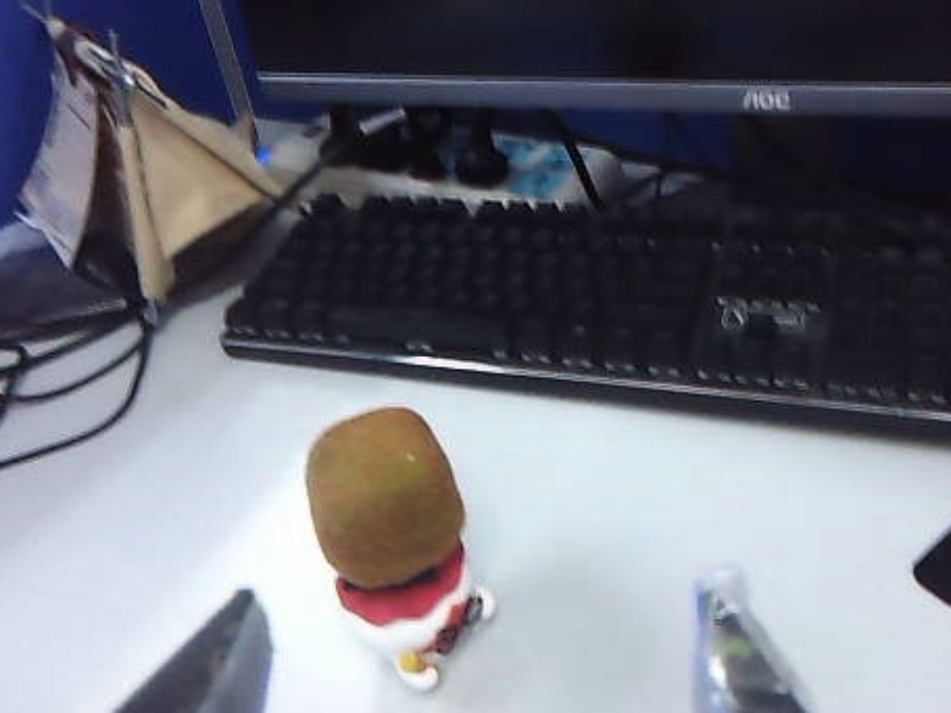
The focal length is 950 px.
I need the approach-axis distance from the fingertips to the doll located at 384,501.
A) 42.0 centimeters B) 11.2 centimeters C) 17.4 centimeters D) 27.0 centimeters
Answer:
C) 17.4 centimeters
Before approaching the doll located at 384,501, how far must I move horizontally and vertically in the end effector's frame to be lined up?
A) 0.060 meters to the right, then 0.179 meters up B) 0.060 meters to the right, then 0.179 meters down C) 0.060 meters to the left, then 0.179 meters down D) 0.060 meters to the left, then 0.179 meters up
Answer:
C) 0.060 meters to the left, then 0.179 meters down
